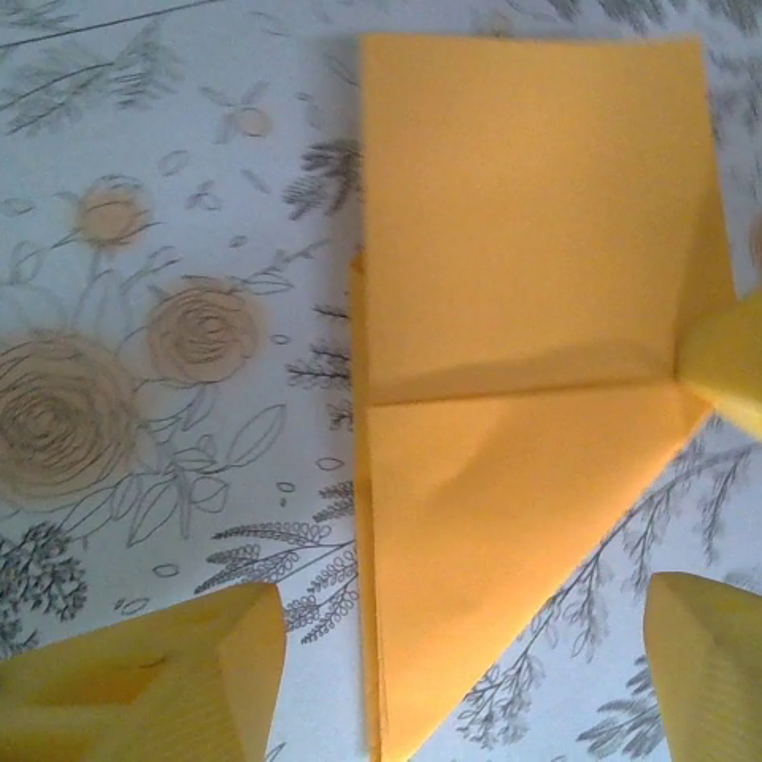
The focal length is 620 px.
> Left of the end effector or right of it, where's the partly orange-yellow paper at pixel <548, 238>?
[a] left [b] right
[b]
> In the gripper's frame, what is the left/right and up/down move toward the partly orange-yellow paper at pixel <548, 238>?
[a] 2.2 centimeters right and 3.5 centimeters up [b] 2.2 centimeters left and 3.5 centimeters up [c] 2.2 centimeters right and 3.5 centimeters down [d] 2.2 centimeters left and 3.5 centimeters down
[a]
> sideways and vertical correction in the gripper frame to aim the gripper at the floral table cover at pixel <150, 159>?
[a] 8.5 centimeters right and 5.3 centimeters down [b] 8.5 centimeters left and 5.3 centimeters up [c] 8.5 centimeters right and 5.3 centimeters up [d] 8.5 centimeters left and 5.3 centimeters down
[b]
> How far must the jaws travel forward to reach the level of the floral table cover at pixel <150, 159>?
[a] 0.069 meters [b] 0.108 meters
[b]
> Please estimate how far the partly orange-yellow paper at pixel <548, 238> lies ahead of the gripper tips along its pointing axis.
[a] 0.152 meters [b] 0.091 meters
[b]
